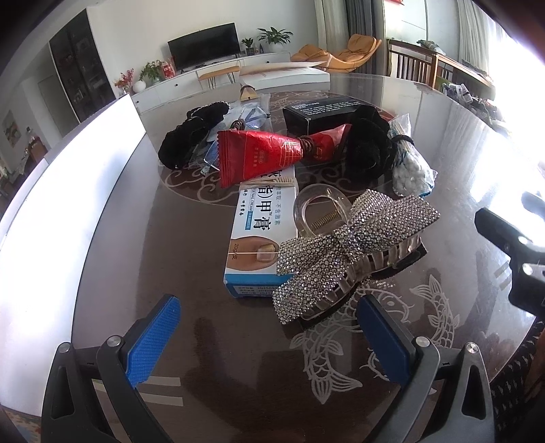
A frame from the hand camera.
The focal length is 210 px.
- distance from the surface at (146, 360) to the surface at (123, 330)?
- 8.1 centimeters.
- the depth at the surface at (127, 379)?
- 4.4 centimeters.
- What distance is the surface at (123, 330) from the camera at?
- 12.1 centimeters.
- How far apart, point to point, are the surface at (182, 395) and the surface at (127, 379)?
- 7.1 centimeters.
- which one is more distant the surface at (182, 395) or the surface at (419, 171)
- The surface at (419, 171).
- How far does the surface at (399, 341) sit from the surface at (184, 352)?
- 11.9 centimeters.
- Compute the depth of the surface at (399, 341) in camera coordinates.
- 6.4 centimeters.
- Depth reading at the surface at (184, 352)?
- 11.0 centimeters.
